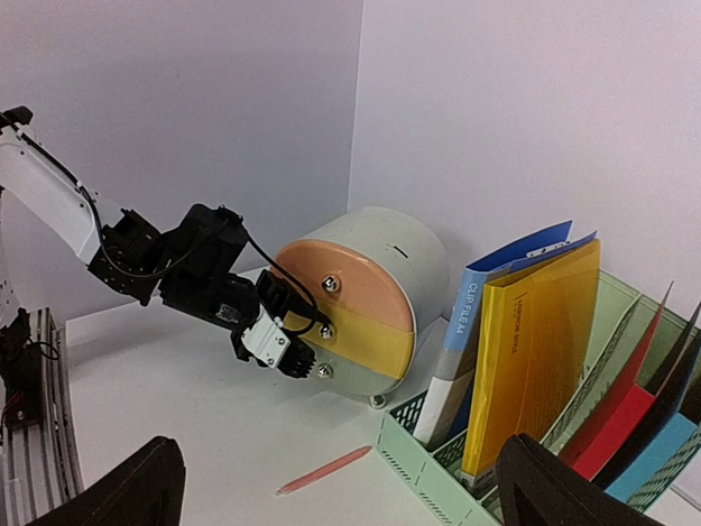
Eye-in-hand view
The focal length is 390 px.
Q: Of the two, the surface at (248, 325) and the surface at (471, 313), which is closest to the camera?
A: the surface at (471, 313)
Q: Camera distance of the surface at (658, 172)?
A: approximately 39.4 centimeters
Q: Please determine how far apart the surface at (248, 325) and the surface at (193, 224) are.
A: approximately 13.1 centimeters
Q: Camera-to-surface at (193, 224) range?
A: approximately 36.0 centimeters
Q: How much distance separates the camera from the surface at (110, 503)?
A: approximately 5.9 centimeters
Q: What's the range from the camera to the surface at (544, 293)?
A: approximately 33.4 centimeters
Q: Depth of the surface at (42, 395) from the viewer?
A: approximately 45.9 centimeters
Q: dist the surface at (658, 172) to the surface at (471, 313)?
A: approximately 36.1 centimeters
